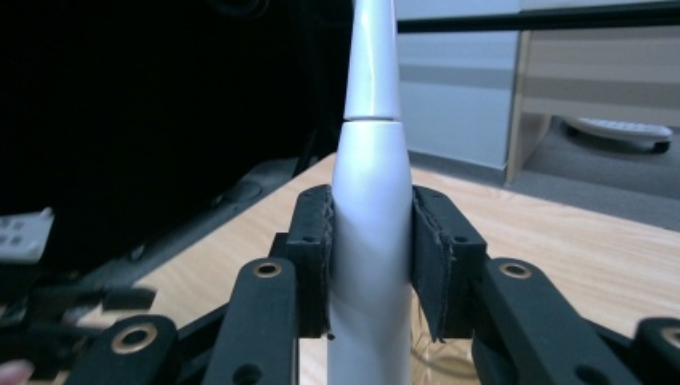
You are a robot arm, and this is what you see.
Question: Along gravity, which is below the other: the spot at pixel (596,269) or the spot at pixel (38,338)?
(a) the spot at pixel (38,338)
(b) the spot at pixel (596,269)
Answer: b

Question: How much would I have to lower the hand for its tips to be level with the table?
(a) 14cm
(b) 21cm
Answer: b

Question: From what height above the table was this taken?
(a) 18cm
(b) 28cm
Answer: b

